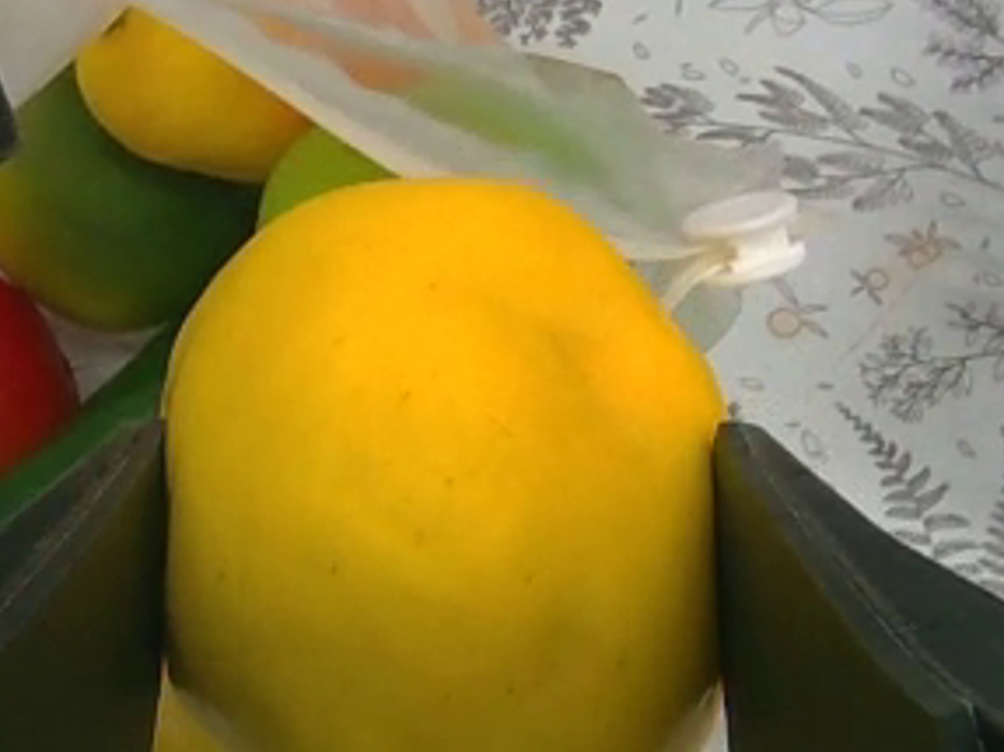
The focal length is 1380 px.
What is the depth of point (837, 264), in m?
0.372
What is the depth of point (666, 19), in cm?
38.9
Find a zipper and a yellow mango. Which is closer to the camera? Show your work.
Zipper: at (746, 243), depth: about 18.1 cm
Yellow mango: at (439, 550), depth: about 11.9 cm
Compare the depths: 11.9 < 18.1
Closer: yellow mango
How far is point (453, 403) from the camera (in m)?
0.123
